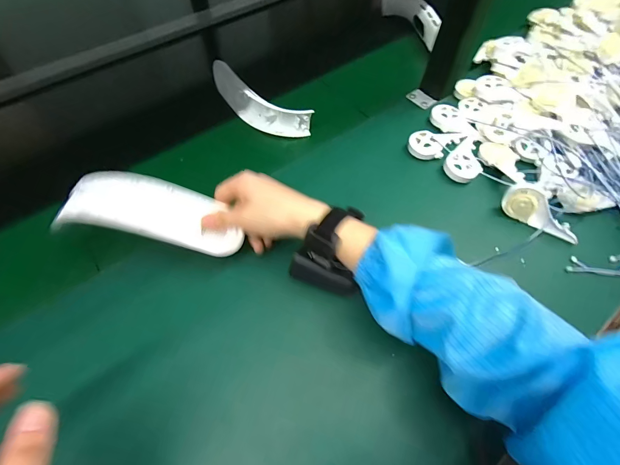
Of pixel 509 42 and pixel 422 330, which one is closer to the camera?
pixel 422 330

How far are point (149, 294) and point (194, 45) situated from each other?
0.99 metres

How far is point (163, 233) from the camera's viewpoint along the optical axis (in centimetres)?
33.8

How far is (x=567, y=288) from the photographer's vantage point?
0.37 metres

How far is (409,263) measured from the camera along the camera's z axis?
261 mm

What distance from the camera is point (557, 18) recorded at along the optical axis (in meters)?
0.61

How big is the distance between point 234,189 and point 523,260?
34.2 centimetres

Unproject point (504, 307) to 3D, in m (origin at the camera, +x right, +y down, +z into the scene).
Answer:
(0.142, 0.055, 0.241)

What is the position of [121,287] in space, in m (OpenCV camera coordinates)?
(-0.214, 0.063, 0.376)

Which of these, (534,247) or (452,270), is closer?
(452,270)

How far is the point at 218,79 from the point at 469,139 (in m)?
0.41

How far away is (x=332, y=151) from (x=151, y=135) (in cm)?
89.6

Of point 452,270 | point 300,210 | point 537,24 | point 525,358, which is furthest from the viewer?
point 537,24

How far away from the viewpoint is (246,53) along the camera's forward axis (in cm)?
135.6

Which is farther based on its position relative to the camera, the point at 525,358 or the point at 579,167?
the point at 579,167

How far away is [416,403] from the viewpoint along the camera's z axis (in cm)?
30.1

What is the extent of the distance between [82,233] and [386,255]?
35.8cm

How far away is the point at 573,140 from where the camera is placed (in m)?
0.45

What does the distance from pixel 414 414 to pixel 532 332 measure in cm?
13.3

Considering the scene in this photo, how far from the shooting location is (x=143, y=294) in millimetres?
369

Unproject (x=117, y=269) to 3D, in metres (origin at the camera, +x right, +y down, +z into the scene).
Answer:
(-0.223, 0.043, 0.383)

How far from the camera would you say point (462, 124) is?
1.608 ft

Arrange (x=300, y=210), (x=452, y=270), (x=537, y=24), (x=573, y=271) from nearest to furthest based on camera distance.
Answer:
(x=452, y=270)
(x=300, y=210)
(x=573, y=271)
(x=537, y=24)
